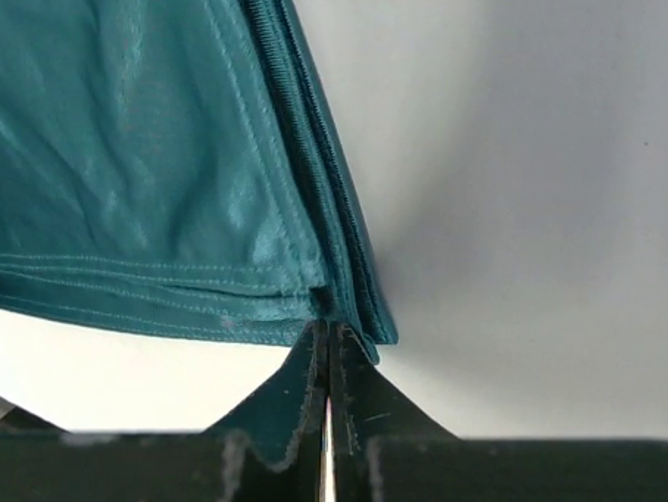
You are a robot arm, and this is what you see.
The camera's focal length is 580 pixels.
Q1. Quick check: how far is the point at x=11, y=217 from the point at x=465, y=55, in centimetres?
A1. 20.7 cm

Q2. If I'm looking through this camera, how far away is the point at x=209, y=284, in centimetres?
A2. 17.7 cm

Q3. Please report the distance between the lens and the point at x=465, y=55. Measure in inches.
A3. 3.9 in

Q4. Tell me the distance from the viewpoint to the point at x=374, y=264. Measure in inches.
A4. 5.4 in

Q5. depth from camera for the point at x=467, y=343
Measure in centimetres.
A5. 13.5 cm

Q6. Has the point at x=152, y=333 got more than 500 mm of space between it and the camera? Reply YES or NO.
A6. NO

